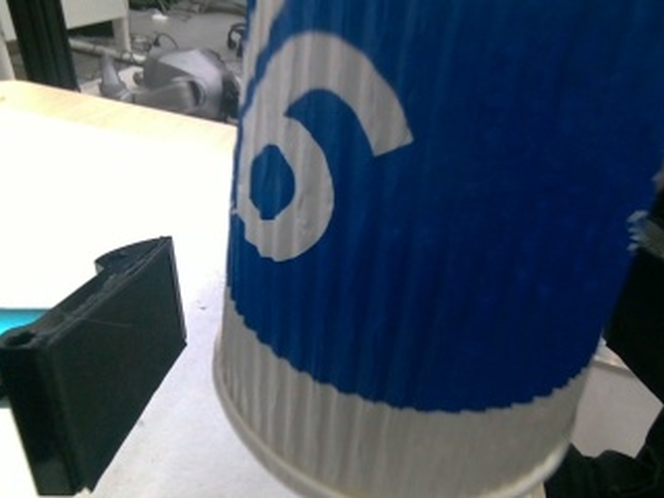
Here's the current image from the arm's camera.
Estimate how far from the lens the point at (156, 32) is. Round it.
Roughly 283 centimeters
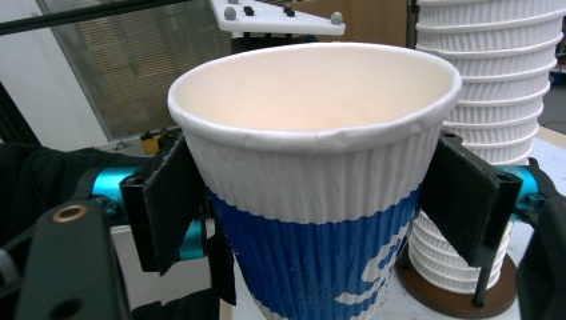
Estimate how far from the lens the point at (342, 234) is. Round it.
Roughly 7 centimeters
